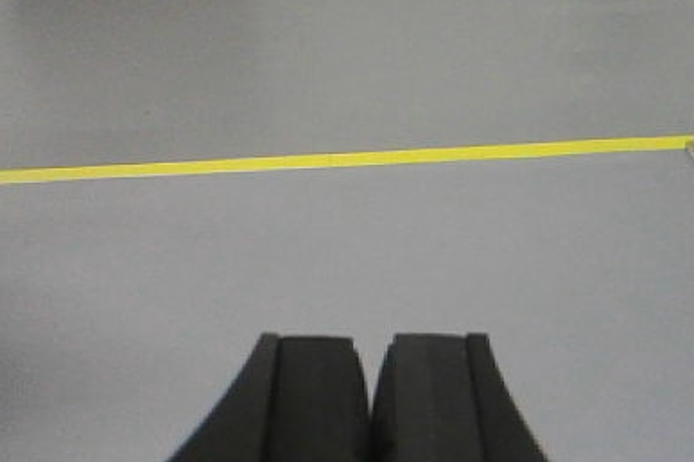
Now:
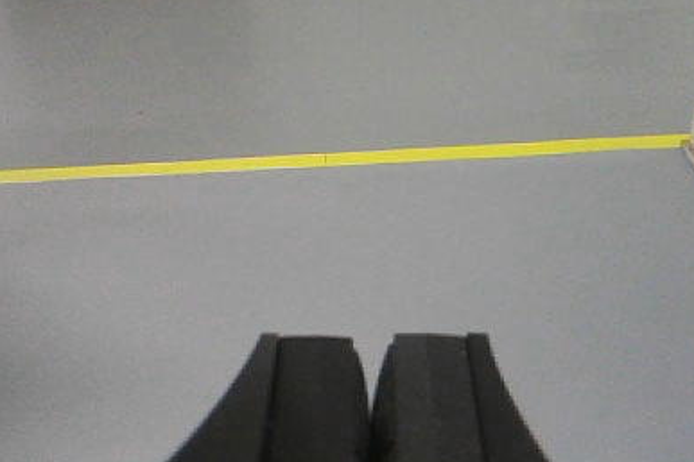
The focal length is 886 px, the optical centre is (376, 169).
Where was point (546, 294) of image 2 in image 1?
[550, 295]
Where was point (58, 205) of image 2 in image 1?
[63, 204]
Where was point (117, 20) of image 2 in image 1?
[122, 21]
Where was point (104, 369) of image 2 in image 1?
[109, 369]
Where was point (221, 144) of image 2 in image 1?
[226, 144]
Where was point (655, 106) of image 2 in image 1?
[660, 107]
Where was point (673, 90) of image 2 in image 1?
[678, 91]
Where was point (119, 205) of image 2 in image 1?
[124, 204]
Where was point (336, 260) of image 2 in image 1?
[340, 260]
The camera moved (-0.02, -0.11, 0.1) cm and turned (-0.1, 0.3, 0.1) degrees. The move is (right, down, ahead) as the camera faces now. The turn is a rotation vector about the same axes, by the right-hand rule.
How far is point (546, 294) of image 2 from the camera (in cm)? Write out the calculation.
Match in image 1: (550, 295)
Lens distortion: small
Without the rotation = (550, 295) rotated by (0.1, -0.3, -0.1) degrees = (545, 293)
Shift in x = 545 - 546 = -1 px, too small to triangulate
Depth ≈ 148.9 cm
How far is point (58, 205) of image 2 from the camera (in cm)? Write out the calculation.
Match in image 1: (63, 204)
Lens distortion: small
Without the rotation = (63, 204) rotated by (0.1, -0.3, -0.1) degrees = (58, 203)
Shift in y = 203 - 205 = -2 px, too small to triangulate
Depth ≈ 182.3 cm
